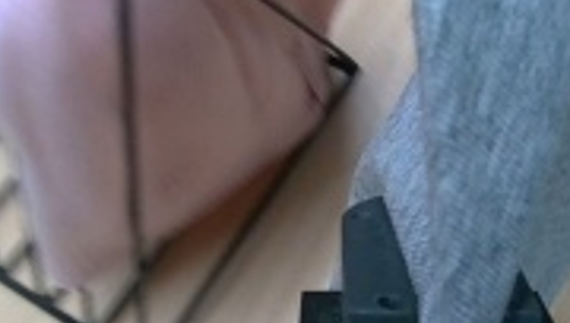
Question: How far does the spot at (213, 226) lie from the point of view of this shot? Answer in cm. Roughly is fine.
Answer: Somewhere near 34 cm.

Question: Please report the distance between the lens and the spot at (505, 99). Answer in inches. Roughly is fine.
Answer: Around 3 in.

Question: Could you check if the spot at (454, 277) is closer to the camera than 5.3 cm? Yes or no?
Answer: no

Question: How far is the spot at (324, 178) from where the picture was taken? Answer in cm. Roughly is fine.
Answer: 35 cm or so.

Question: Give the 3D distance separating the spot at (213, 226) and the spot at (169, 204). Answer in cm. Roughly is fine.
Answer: Somewhere around 5 cm.

